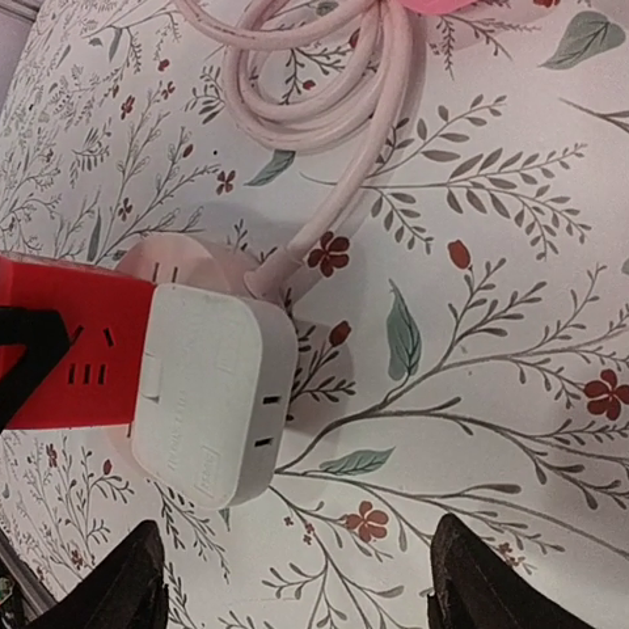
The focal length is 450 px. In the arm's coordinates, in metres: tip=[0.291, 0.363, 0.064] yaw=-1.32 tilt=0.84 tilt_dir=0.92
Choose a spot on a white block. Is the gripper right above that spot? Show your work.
White block: at (211, 393)
Spot straight below the gripper: (390, 495)
Gap right in the image ≈ -0.032 m
Gap up in the image ≈ 0.035 m
Image right, in the arm's axes = (cos(yaw), sin(yaw)) = (cos(-1.32), sin(-1.32)) = (0.248, -0.969)
Image up, in the arm's axes = (-sin(yaw), cos(yaw)) = (0.969, 0.248)
Move = gap right * image right + gap up * image up = -0.032 * (0.248, -0.969) + 0.035 * (0.969, 0.248) = (0.026, 0.040) m
Target = tip + move = (0.291, 0.363) + (0.026, 0.040) = (0.317, 0.403) m
Length of the move = sqrt(0.026^2 + 0.040^2) = 0.048 m
Lined up (within 0.02 m)? 0.048 >= 0.02, so no
